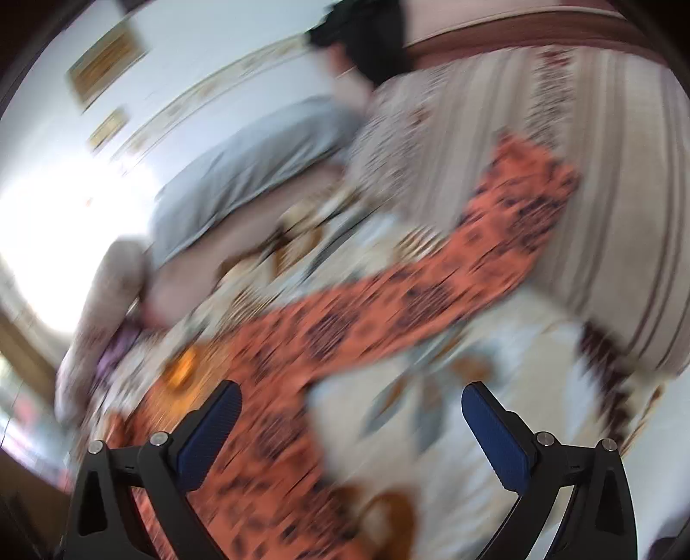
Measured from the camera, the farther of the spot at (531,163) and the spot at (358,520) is the spot at (531,163).
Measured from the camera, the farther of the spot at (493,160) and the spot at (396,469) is the spot at (493,160).
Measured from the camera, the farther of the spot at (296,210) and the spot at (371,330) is the spot at (296,210).
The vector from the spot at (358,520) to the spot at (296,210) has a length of 24 inches.
